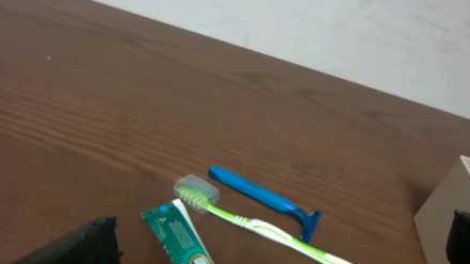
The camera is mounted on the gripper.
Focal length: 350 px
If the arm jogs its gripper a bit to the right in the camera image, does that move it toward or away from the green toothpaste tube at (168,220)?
Away from

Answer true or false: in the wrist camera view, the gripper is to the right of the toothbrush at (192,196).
True

